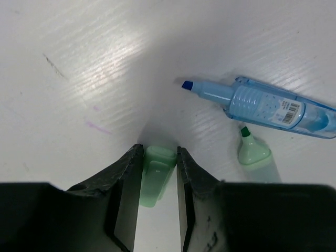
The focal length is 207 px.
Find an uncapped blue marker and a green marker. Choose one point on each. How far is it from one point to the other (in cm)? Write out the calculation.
Uncapped blue marker: pixel (262, 105), depth ≈ 12.5 cm
Green marker: pixel (254, 156), depth ≈ 14.5 cm
Gap across the image ≈ 3.4 cm
Depth gap = 14.5 − 12.5 = 2.0 cm
Total distance = √(gap across the image² + depth gap²) = √(3.4² + 2.0²) = 3.9 cm
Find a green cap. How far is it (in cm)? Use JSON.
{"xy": [156, 181], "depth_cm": 13.9}
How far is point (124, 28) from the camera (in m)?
0.117
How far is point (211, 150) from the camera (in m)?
0.153
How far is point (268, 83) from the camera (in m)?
0.132
